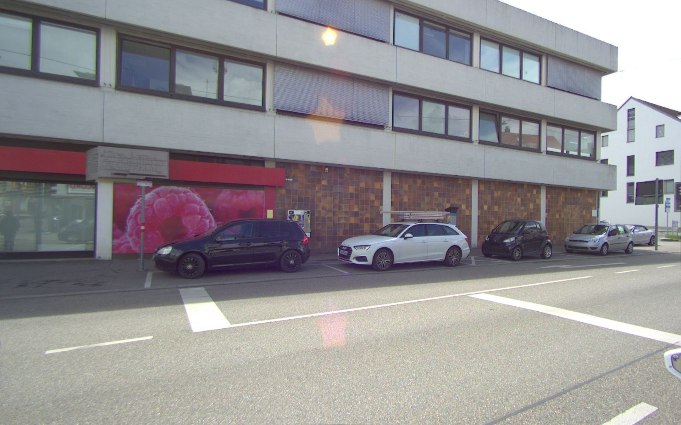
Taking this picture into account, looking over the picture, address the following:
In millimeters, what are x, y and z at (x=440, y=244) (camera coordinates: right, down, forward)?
(3202, 919, 11486)

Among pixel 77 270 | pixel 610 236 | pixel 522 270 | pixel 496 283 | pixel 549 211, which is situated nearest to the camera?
pixel 496 283

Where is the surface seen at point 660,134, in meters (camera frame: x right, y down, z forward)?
(36.81, -8.99, 40.44)

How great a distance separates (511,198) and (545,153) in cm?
314

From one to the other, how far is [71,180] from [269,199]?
6.23 meters

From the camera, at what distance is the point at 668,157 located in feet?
131

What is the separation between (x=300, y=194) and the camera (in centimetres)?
1383

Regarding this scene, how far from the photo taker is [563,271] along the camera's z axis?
10107 mm

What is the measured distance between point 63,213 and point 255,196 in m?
5.97

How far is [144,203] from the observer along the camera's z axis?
1159 centimetres

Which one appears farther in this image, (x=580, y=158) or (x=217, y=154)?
(x=580, y=158)

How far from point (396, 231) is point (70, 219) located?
34.8 feet

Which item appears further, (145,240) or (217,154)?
(217,154)

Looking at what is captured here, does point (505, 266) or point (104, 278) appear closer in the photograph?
point (104, 278)

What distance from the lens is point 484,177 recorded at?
18.1m

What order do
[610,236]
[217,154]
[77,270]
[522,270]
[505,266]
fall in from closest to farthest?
[77,270] < [522,270] < [505,266] < [217,154] < [610,236]

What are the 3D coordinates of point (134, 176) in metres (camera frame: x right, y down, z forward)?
(-5.66, -1.02, 9.48)

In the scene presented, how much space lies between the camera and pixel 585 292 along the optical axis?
709 centimetres

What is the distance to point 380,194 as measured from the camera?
1543 cm

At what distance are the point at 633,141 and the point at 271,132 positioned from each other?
161ft

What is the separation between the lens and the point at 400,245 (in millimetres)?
10701

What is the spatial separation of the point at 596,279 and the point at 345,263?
262 inches

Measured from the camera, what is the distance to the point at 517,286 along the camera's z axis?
25.2 feet
